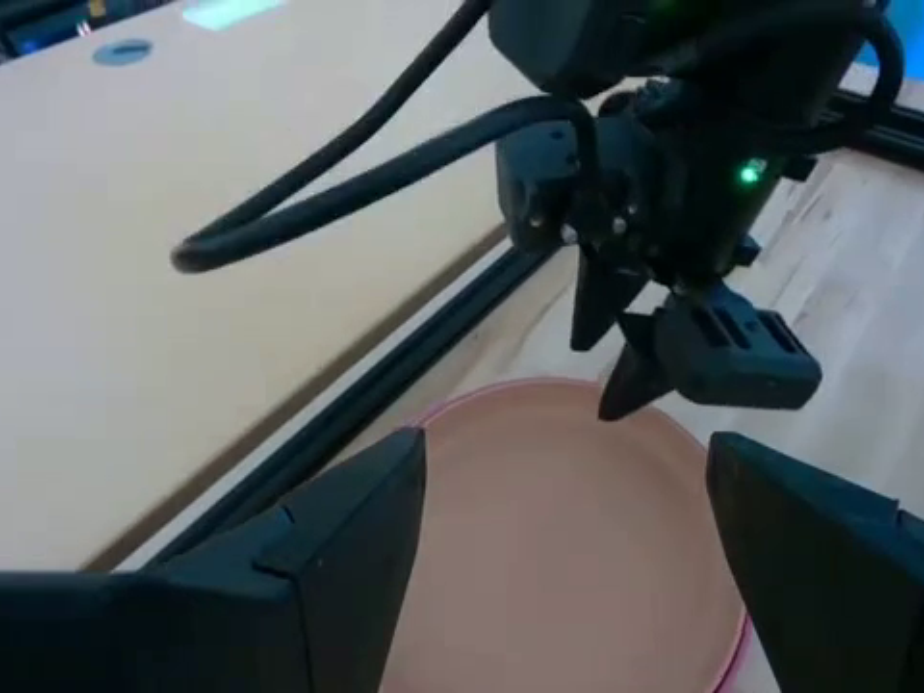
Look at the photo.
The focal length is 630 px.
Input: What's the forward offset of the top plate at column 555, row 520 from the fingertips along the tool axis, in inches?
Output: Around 8.0 in forward.
